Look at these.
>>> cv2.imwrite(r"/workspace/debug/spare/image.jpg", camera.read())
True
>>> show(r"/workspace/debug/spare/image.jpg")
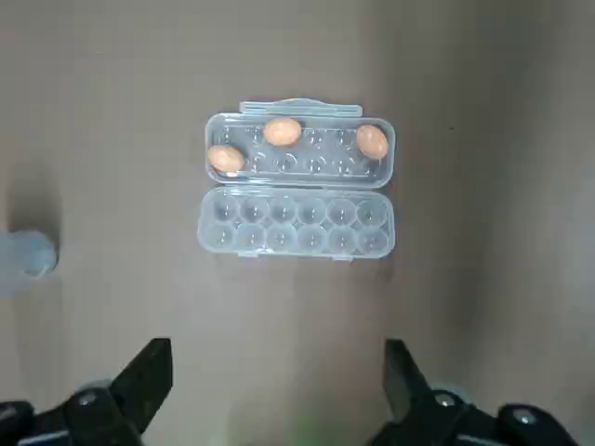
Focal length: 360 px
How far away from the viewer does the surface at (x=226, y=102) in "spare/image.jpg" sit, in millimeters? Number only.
586
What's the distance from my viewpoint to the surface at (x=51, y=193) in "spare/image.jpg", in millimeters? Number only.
616
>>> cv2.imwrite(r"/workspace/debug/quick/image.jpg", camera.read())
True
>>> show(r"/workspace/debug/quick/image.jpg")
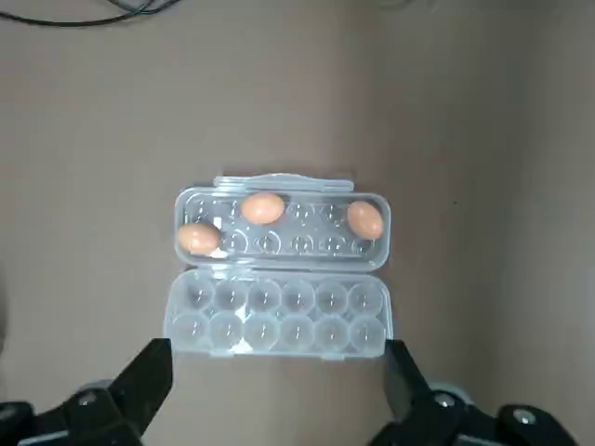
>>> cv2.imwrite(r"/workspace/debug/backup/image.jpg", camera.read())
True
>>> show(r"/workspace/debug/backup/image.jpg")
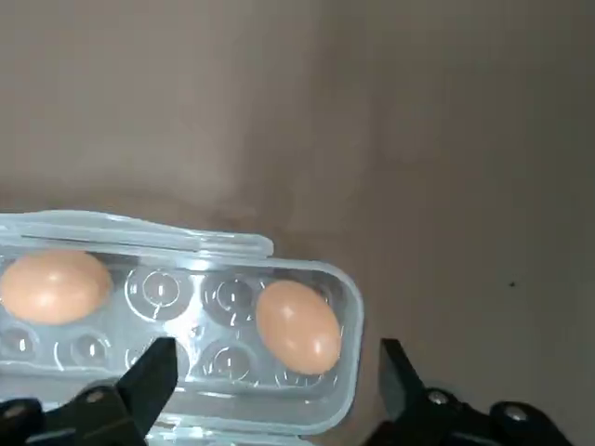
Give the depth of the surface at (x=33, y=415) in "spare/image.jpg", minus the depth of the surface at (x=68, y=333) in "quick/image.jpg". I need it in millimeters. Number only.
-440
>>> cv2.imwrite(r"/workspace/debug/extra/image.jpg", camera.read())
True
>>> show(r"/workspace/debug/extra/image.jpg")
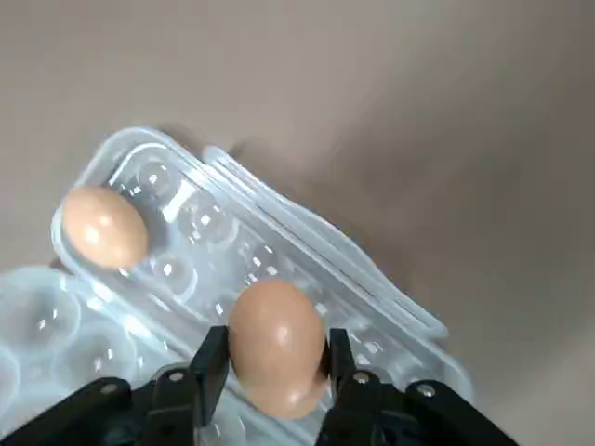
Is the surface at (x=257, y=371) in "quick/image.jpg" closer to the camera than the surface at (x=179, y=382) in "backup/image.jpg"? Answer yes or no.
No
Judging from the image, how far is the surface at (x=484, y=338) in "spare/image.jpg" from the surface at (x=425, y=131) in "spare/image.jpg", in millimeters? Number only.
377
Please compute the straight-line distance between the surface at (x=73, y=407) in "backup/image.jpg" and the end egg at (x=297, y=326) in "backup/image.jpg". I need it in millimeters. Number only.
116
